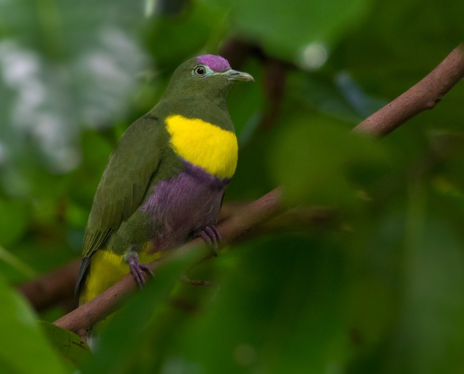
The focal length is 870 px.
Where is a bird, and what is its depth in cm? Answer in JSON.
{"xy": [164, 178], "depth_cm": 59.8}
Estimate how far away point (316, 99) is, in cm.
55.6
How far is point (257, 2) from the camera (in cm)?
33.1
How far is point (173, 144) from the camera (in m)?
0.592
